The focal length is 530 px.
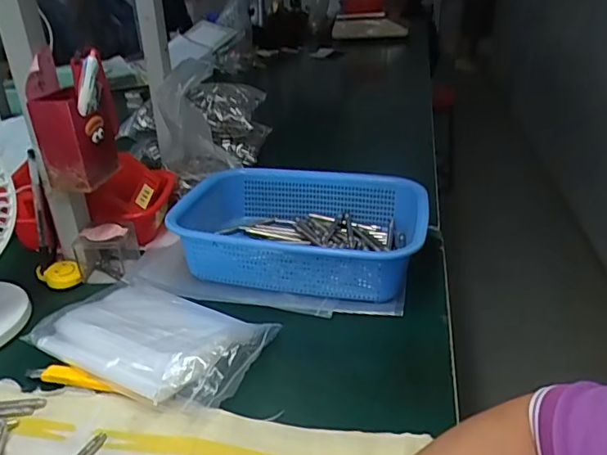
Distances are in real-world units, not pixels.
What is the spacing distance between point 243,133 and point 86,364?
56.7 centimetres

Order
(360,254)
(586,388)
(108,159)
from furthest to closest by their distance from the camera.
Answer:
(108,159), (360,254), (586,388)

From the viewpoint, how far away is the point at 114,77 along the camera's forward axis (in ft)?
6.196

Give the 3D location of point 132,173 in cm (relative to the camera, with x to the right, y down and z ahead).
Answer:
(-25.4, -8.0, 78.4)

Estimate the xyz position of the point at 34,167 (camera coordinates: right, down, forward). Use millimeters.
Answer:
(-314, -70, 617)

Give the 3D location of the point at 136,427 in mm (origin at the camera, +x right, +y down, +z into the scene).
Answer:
(-137, 164, 434)

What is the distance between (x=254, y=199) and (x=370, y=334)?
300 millimetres

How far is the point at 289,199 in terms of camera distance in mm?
739

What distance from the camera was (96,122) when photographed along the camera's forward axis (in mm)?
594

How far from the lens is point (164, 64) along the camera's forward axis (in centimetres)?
90.8

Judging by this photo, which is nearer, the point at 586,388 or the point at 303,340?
the point at 586,388

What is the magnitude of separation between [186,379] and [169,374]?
15 millimetres

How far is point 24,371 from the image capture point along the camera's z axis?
499 mm

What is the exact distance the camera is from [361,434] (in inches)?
16.29

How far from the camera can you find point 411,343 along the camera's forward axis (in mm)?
509

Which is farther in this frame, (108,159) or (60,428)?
(108,159)

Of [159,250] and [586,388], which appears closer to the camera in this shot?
[586,388]

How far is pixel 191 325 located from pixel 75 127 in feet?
0.812

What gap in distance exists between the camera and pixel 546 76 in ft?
1.635

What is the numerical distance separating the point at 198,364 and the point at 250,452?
0.082 m

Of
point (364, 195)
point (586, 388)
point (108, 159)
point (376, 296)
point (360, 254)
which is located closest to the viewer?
point (586, 388)

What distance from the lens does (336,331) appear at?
53.0 centimetres

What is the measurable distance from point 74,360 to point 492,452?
367 mm
